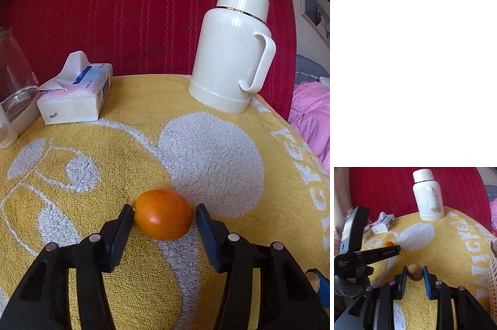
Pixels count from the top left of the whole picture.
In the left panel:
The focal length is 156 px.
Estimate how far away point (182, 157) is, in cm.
16.3
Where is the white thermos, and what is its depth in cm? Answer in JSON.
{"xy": [231, 55], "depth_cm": 17.0}
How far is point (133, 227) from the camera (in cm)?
11.5
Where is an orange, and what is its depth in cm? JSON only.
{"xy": [162, 214], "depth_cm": 9.6}
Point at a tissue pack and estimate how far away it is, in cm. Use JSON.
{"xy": [77, 93], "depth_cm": 15.5}
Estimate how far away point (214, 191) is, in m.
0.142
